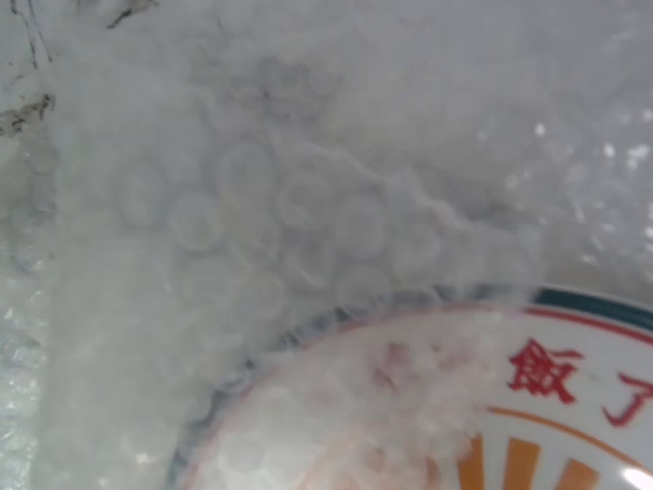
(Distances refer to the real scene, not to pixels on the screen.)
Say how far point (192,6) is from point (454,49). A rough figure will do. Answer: 0.07 m.
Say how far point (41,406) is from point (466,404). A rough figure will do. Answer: 0.13 m.
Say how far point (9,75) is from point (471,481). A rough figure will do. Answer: 0.17 m.
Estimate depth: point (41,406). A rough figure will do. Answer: 0.13 m.
